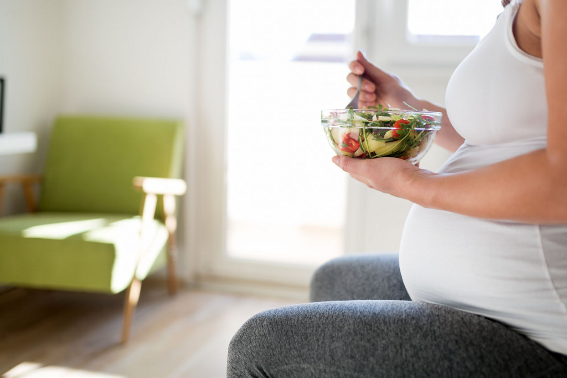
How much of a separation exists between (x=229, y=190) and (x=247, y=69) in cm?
61

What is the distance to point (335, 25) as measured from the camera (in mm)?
2466

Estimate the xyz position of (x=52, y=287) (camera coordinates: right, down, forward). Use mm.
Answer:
(-1094, 467, 2544)

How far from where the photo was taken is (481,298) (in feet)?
2.27

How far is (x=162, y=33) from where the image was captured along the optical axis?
2665 mm

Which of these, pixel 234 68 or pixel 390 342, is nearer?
pixel 390 342

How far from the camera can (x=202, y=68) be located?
2.66m

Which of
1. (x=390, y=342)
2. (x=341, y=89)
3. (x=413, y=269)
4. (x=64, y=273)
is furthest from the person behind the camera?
(x=341, y=89)

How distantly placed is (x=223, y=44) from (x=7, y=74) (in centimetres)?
101

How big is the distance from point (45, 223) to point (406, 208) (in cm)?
151

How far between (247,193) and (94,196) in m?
0.74

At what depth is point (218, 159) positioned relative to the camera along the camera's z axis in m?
2.69

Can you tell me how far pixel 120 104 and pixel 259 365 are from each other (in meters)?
2.31

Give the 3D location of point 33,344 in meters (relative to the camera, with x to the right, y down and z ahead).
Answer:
(-0.93, 0.58, 2.00)

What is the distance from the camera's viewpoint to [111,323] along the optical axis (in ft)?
7.37

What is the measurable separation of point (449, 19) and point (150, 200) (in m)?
1.44

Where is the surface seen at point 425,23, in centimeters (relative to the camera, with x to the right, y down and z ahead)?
(60, -70, 229)

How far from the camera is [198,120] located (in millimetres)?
2694

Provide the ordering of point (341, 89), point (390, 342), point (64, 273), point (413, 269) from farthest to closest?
point (341, 89)
point (64, 273)
point (413, 269)
point (390, 342)

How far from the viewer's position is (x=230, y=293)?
272 cm

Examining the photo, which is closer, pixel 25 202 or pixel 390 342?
pixel 390 342

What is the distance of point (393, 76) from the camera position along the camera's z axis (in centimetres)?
113

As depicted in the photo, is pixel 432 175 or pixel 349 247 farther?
pixel 349 247
